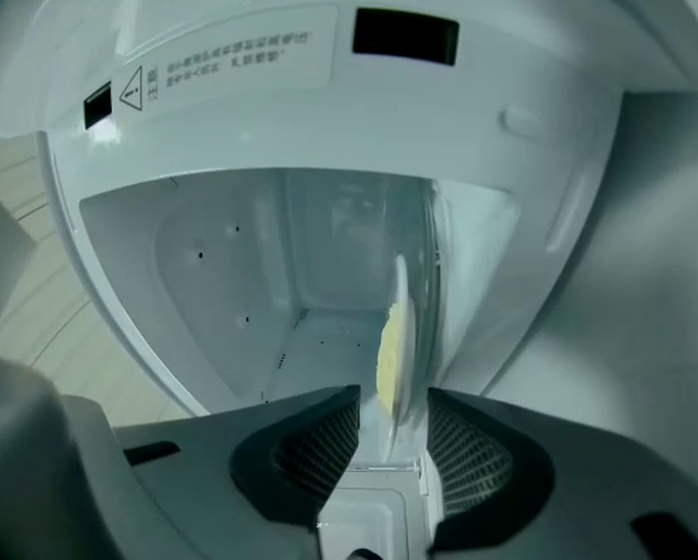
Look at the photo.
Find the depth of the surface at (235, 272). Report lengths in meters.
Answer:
0.239 meters
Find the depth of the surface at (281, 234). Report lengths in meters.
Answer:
0.319 meters
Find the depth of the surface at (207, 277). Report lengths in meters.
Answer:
0.187 meters
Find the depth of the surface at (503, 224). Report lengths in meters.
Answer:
0.053 meters
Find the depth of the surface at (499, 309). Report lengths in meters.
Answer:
0.065 meters
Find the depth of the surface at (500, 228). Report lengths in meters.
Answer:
0.055 meters
